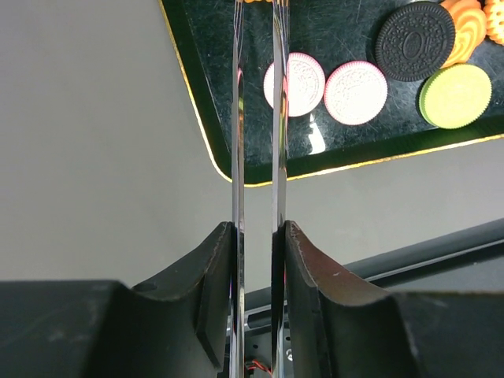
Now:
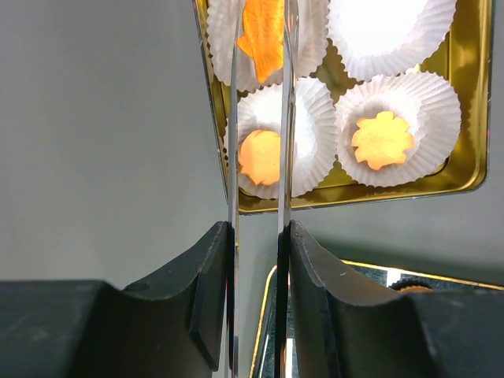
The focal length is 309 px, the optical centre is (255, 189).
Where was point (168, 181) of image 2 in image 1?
out of view
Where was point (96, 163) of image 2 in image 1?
out of view
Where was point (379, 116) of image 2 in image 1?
out of view
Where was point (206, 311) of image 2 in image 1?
on the gripper
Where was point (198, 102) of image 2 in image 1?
out of view
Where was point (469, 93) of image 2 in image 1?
out of view
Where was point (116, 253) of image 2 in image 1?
[12, 59]
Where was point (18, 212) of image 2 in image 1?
out of view
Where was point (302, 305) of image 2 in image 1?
on the gripper
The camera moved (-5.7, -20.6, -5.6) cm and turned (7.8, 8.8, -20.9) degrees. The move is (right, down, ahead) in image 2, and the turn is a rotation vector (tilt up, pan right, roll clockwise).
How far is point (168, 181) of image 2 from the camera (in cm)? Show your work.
In image 1: out of view, so can't triangulate
Estimated depth ≈ 26.8 cm
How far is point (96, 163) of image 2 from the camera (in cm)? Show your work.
In image 1: out of view, so can't triangulate
Estimated depth ≈ 26.8 cm
